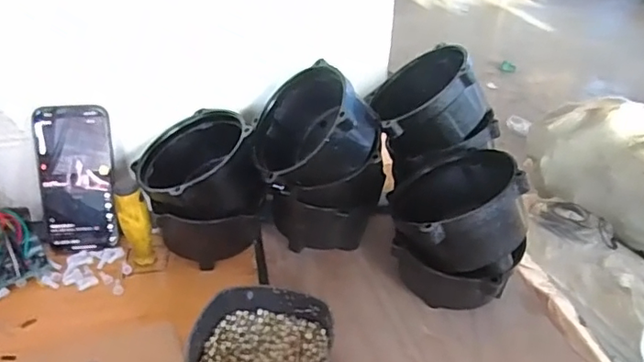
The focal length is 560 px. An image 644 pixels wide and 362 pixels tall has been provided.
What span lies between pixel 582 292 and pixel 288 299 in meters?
0.967

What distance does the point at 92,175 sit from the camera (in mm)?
638

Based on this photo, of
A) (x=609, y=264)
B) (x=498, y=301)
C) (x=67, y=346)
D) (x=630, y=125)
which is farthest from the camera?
(x=630, y=125)

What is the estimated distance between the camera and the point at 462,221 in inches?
19.52

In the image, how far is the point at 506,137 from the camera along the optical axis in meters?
2.591

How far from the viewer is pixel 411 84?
27.01 inches

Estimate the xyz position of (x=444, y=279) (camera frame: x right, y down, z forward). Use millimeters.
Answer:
(117, 94, 536)

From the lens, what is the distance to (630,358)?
1095mm

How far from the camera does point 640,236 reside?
1420 mm

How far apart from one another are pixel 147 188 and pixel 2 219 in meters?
0.187

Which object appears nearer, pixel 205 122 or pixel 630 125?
pixel 205 122

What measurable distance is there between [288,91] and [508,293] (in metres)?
0.322

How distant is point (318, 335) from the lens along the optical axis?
0.509 meters

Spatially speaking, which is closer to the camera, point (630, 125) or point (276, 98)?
point (276, 98)

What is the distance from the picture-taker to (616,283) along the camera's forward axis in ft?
4.167

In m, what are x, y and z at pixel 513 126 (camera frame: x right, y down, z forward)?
(0.931, -0.266, 2.738)

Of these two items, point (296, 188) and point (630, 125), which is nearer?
point (296, 188)

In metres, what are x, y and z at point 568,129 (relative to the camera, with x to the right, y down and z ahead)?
(0.736, -0.155, 1.681)

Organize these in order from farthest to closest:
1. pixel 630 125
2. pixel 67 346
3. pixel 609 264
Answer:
pixel 630 125, pixel 609 264, pixel 67 346

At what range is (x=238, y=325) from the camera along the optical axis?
0.527 meters

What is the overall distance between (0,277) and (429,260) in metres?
0.448

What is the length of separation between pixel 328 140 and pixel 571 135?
1365 mm

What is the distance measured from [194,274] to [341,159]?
213 millimetres
